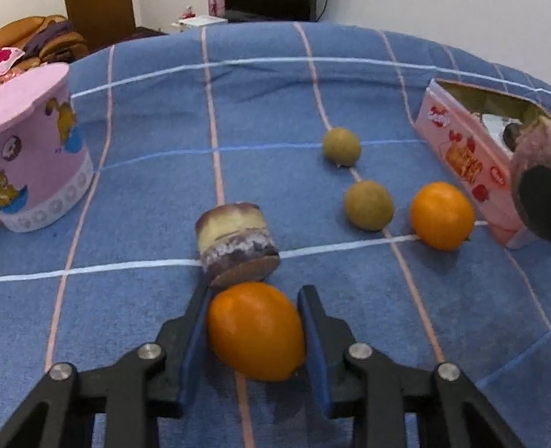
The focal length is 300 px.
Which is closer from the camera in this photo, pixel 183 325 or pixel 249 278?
pixel 183 325

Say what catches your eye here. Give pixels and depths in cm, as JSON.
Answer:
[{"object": "pink cartoon mug", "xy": [17, 163], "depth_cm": 11.8}, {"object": "pink tin box", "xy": [468, 163], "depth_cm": 18.9}, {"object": "blue checked tablecloth", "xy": [145, 118], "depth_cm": 22.0}]

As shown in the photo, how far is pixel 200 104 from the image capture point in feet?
0.742

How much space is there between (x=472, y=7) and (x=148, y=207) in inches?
52.64

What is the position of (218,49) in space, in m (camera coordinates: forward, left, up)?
(0.226, 0.048, 0.150)

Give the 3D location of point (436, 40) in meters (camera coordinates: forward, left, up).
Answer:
(0.974, -0.700, 0.770)

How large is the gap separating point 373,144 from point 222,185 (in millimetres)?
123

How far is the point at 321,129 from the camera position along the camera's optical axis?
0.228 metres

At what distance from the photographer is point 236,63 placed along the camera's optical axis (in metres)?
0.229

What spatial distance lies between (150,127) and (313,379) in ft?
0.700

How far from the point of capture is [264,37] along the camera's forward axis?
0.234m

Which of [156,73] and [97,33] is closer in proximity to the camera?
[156,73]

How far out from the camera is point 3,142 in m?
0.104

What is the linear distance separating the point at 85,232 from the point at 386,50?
302 mm

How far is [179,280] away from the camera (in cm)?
13.6

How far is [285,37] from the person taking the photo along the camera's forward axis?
23.7cm

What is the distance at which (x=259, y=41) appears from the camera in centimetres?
23.2

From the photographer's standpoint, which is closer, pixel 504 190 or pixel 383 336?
pixel 383 336
